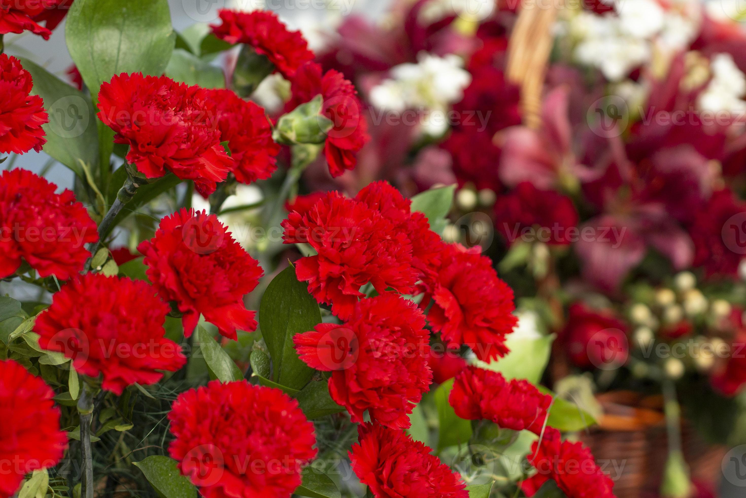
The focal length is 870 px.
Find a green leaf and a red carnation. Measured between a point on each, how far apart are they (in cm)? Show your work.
Green leaf: at (287, 322), depth ≈ 48.6 cm
Red carnation: at (109, 330), depth ≈ 38.3 cm
Offset in the image plane ≈ 6.8 cm
Depth offset = 48.6 − 38.3 = 10.3 cm
Total distance = √(offset in the image plane² + depth offset²) = √(6.8² + 10.3²) = 12.3 cm
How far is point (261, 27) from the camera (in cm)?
56.6
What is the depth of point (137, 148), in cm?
43.4
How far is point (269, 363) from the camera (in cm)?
50.4
